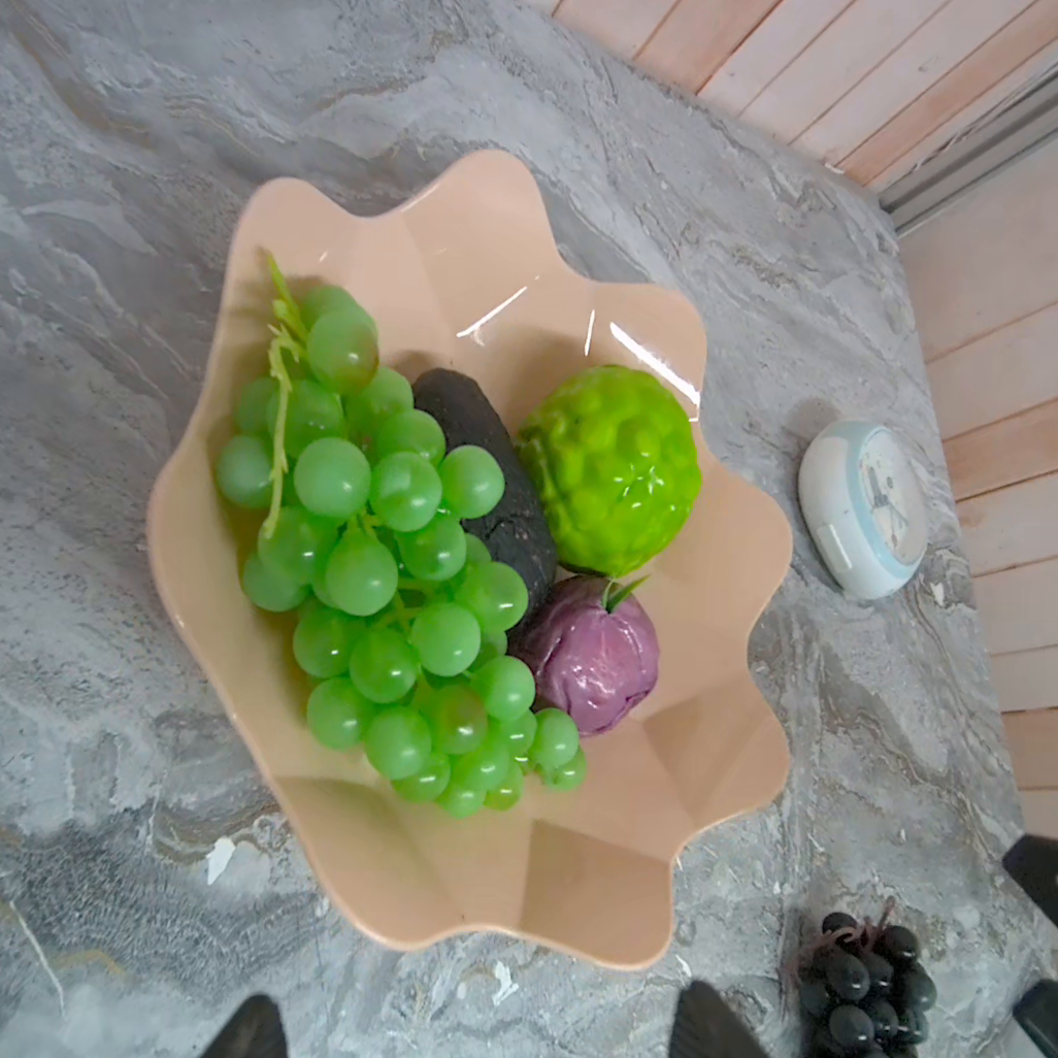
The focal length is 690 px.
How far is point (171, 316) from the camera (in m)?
0.232
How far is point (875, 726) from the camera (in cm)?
44.2
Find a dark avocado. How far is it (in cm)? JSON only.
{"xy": [514, 531], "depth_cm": 21.4}
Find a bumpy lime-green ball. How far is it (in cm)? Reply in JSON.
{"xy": [603, 445], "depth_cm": 22.2}
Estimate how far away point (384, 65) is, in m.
0.301
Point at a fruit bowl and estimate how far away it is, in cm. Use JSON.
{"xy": [555, 871], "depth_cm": 23.0}
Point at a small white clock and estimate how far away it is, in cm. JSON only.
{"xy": [864, 505], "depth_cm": 40.5}
